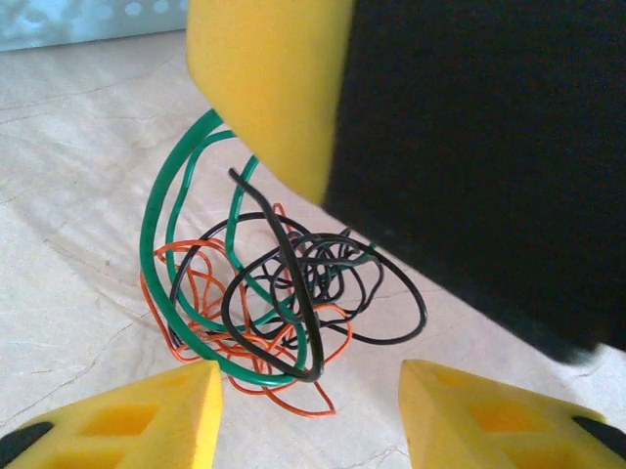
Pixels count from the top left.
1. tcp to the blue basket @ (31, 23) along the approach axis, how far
13.2 cm
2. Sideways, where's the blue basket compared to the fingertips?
12.7 cm to the left
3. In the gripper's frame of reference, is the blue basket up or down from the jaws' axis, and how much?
8.3 cm up
